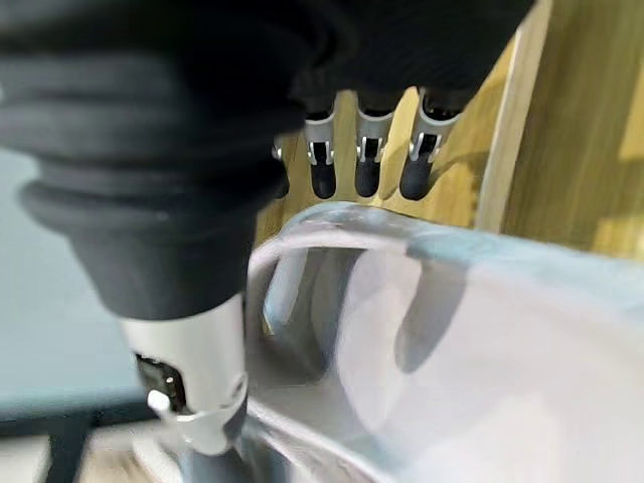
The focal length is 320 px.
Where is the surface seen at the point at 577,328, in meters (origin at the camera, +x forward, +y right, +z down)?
(0.133, 0.113, 0.030)

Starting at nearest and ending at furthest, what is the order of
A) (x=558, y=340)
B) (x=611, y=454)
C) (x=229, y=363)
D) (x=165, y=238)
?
(x=165, y=238) → (x=229, y=363) → (x=611, y=454) → (x=558, y=340)

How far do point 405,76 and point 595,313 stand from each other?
0.13 metres

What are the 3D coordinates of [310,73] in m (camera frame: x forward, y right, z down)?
(0.061, 0.001, -0.035)

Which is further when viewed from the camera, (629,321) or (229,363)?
(629,321)

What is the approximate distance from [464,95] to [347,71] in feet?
0.15

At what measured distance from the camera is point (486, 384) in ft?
0.48

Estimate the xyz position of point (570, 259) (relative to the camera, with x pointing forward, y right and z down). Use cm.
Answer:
(14.9, 12.3, 0.1)

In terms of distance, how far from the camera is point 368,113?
0.12 metres

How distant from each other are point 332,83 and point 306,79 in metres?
0.01

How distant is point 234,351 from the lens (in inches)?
2.78

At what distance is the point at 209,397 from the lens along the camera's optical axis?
2.85 inches

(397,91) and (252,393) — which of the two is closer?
(397,91)

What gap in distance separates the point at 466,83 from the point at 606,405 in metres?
0.13

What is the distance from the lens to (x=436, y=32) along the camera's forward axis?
0.06m

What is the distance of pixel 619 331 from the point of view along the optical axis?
12.2 centimetres

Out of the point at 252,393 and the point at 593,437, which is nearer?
the point at 593,437

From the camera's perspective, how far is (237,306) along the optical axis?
6.6 cm

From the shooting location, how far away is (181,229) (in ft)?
0.16

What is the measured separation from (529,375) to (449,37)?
0.14 metres

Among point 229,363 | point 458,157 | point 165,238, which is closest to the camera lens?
point 165,238

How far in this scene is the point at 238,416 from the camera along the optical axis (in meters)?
0.08

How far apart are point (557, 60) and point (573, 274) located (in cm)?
16.6
